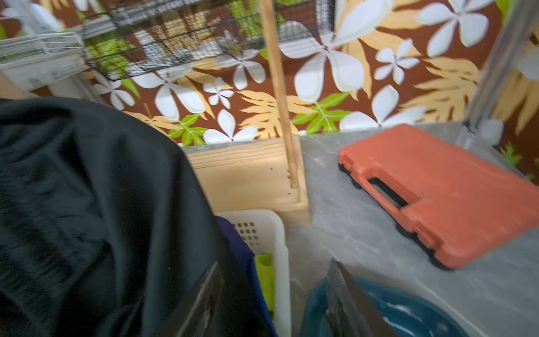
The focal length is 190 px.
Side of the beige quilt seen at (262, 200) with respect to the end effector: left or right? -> not visible
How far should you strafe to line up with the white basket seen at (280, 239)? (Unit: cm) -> 1.0 cm to the right
